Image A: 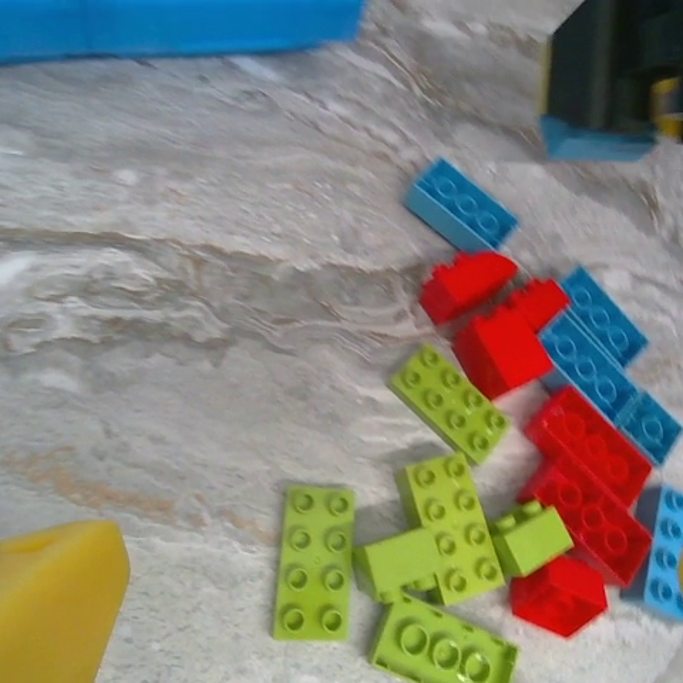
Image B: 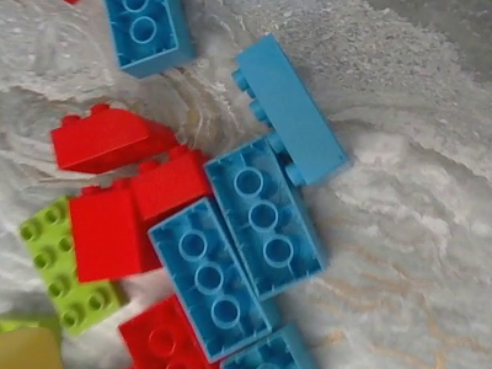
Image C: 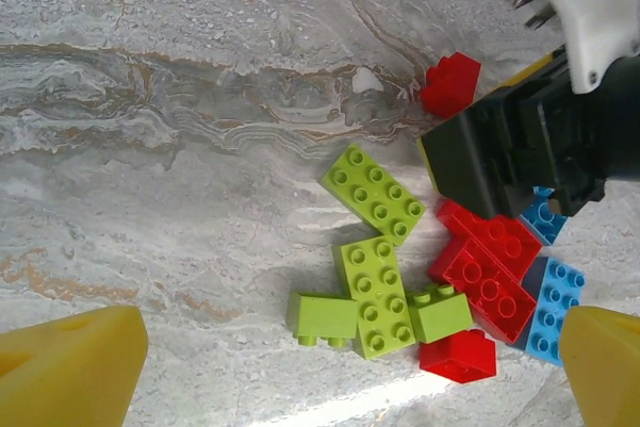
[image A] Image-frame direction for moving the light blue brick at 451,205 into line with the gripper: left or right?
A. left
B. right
A. left
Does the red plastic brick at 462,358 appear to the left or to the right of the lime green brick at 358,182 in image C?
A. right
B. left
A. right
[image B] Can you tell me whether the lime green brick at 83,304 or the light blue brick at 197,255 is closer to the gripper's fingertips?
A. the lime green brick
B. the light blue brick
B. the light blue brick
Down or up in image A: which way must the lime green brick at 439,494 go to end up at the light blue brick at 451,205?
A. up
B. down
A. up
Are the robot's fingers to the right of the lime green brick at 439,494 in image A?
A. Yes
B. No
B. No
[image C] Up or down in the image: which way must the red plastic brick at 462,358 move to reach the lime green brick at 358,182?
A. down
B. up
B. up
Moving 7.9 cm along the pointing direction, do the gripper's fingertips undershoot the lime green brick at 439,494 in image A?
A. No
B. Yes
B. Yes
